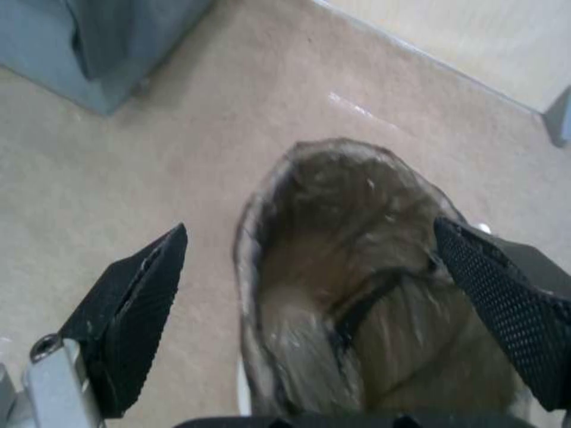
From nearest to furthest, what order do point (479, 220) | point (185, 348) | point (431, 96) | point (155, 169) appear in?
point (185, 348)
point (155, 169)
point (479, 220)
point (431, 96)

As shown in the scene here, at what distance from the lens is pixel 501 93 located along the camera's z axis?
1.07 metres

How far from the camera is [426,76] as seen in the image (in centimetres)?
98.9

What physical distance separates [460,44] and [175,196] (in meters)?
1.05

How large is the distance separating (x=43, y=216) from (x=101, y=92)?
7.61 inches

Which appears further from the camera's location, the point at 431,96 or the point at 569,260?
the point at 431,96

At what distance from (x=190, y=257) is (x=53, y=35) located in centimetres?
34.6

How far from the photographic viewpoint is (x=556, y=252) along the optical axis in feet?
2.41

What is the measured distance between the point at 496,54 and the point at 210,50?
3.202 ft

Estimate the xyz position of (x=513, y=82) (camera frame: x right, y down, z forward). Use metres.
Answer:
(0.837, -0.375, 1.039)

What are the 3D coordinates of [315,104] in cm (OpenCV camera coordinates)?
(8.2, -22.0, 73.9)

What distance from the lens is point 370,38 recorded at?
99.9 centimetres

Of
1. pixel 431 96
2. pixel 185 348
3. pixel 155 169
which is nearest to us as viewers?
pixel 185 348

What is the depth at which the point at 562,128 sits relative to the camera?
1.00 m

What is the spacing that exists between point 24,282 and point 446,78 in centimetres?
120.9

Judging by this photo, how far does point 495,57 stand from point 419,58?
0.853 feet

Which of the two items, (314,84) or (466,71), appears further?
(466,71)

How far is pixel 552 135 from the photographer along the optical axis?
1.02 meters

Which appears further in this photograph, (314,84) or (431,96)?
(431,96)

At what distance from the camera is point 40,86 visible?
538 millimetres

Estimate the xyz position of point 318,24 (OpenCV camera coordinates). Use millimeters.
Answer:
(116, -483, 947)

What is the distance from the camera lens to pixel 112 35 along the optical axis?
1.519 feet

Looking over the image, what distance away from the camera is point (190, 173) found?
0.55m
